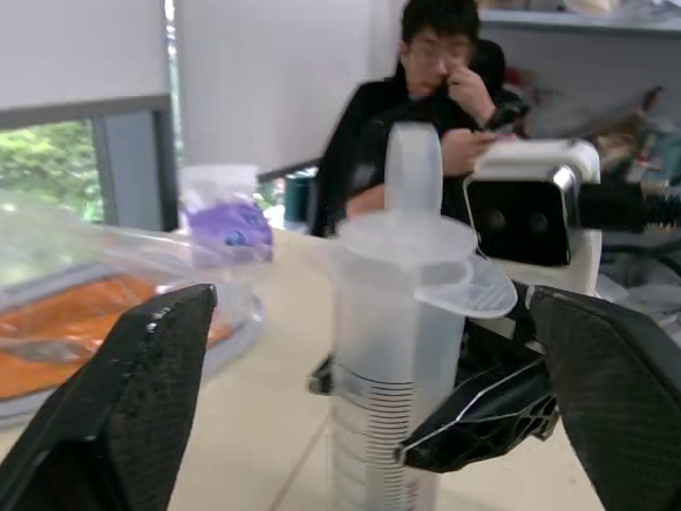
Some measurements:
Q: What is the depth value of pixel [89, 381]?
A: 61 mm
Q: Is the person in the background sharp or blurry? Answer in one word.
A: Blurry
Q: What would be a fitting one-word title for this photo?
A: Workbench
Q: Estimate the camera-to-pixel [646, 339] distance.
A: 69 mm
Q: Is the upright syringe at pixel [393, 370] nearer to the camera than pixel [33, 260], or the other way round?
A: the upright syringe at pixel [393, 370]
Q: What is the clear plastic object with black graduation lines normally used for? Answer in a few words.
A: Measuring and dispensing liquids
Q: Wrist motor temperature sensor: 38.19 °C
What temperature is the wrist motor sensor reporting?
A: The wrist motor sensor is reporting 38.19 °C.
